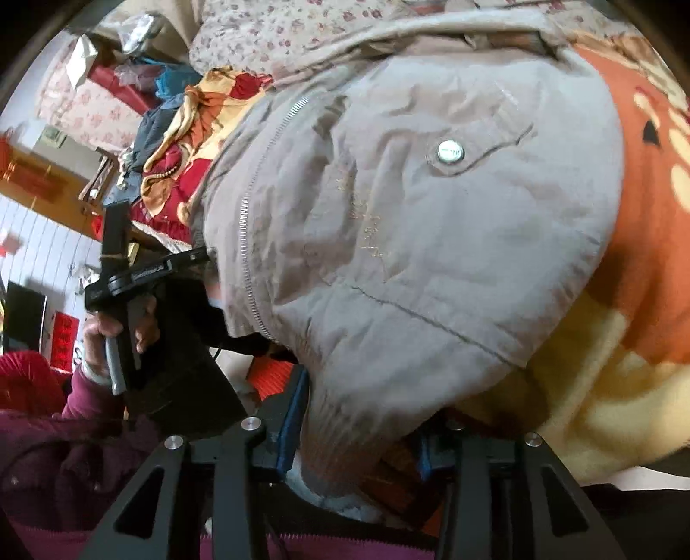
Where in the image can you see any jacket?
431,241

